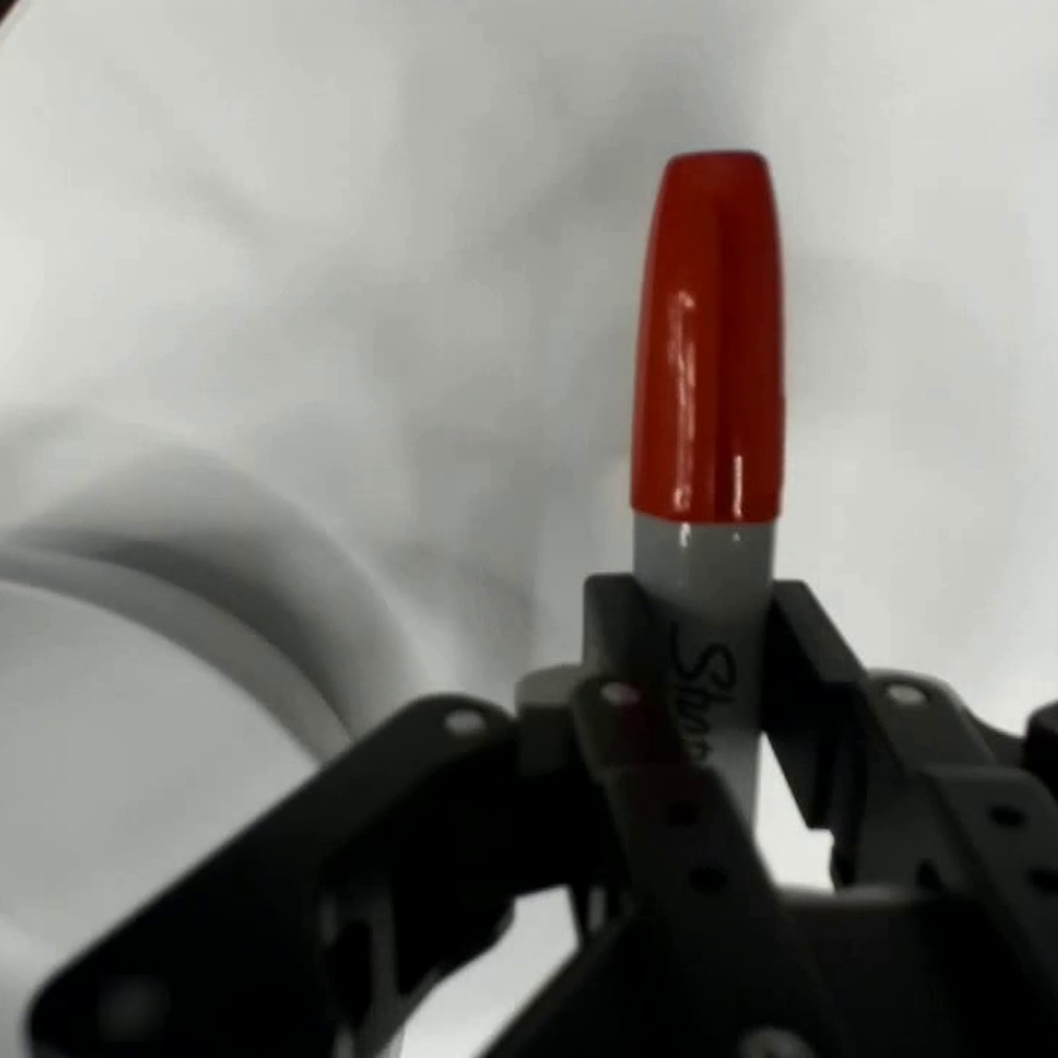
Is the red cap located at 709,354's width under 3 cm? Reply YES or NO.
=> YES
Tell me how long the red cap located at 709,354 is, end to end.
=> 5.2 cm
